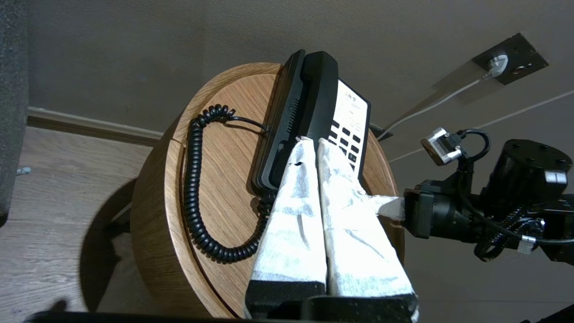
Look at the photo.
Operator: What's the camera depth reading for point (542, 36)?
Robot: 61.6 cm
Operator: how far is it point (234, 204) to point (198, 230)
Robot: 6.0 cm
Operator: please estimate depth for point (148, 247)
Robot: 32.9 cm
Operator: Tell me the distance from the viewpoint to point (497, 271).
Robot: 88.2 cm
